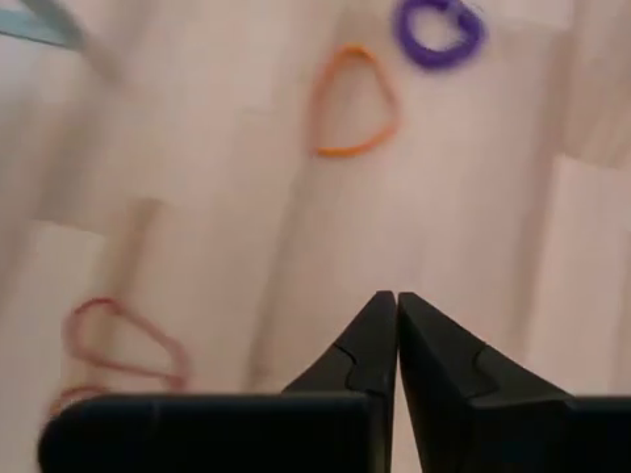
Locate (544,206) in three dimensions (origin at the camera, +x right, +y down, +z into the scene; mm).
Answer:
(127, -16, 223)

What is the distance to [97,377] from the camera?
229 millimetres

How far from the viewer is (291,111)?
0.246 metres

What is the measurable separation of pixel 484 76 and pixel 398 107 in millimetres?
54

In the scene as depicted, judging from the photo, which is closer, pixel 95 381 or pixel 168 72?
pixel 95 381

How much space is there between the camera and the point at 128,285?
23.6 cm

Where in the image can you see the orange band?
(352, 103)

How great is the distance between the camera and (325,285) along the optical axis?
0.227 m

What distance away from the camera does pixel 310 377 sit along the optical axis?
0.064 m

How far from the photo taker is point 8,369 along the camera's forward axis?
0.768ft

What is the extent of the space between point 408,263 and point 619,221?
120mm

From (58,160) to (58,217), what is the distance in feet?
0.107

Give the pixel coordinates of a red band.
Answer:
(118, 344)

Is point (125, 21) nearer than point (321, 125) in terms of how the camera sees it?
No

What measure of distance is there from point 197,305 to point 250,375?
0.150 feet

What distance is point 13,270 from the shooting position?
0.244 meters

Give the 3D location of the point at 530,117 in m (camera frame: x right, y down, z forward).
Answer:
(0.123, -0.068, 0.233)

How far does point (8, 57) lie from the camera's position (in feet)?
0.877
